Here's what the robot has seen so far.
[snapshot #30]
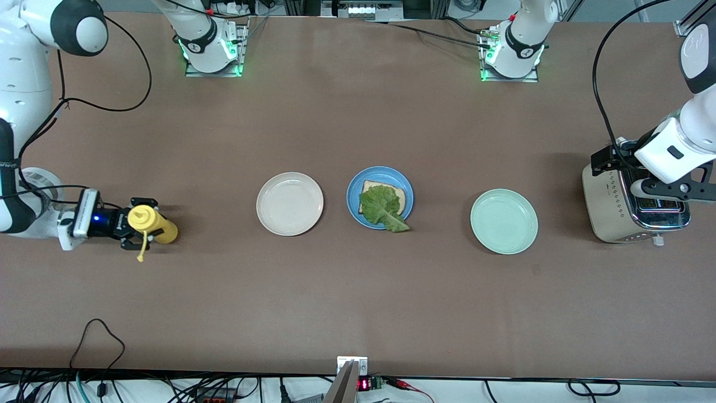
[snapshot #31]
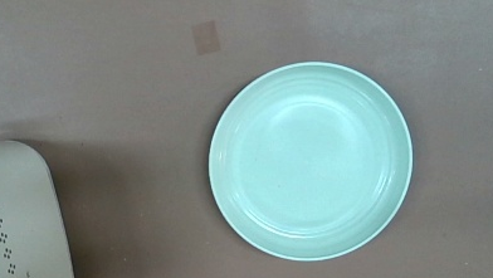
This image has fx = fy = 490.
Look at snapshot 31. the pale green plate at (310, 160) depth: 50 centimetres.
